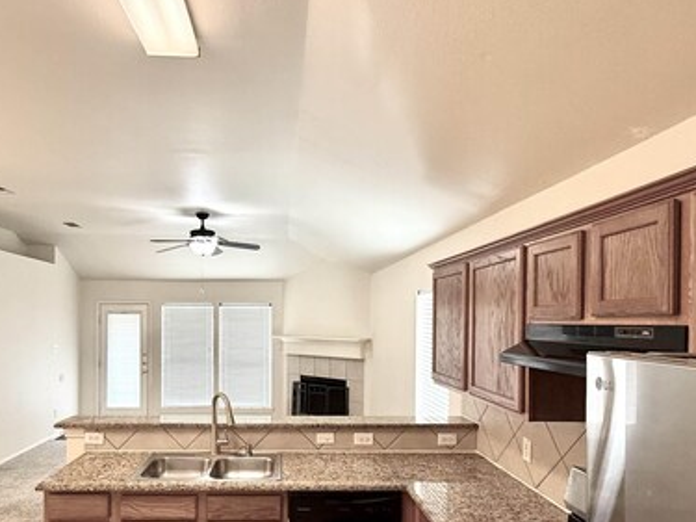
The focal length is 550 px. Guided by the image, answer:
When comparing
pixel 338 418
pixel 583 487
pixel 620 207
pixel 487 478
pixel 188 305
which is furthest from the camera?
pixel 188 305

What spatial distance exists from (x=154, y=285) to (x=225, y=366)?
1.74 m

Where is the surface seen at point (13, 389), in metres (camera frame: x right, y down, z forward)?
(-3.86, 1.47, 5.86)

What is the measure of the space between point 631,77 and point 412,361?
13.1ft

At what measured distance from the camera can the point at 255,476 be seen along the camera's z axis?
297cm

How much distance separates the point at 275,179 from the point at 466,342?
190 cm

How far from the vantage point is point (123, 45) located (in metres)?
2.06

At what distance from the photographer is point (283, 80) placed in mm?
2411

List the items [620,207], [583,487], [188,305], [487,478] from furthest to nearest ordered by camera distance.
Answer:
[188,305], [487,478], [583,487], [620,207]

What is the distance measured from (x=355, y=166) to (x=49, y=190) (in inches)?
105

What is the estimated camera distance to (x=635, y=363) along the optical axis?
3.10 feet

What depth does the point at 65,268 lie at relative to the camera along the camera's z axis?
7.64 meters

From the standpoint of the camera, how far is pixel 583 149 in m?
2.20

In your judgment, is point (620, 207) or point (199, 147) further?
point (199, 147)

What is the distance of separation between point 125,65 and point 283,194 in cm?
234

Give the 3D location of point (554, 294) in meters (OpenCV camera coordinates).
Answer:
(0.73, 0.13, 2.10)

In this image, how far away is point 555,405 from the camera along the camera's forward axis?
7.45 feet

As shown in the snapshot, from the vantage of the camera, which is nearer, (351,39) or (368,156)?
(351,39)

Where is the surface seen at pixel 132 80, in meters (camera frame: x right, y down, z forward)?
(-0.93, -0.76, 2.35)

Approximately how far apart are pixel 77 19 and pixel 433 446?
2.95 m

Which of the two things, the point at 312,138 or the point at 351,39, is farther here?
the point at 312,138

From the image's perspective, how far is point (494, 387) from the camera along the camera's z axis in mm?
2533

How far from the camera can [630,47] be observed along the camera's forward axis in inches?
61.2
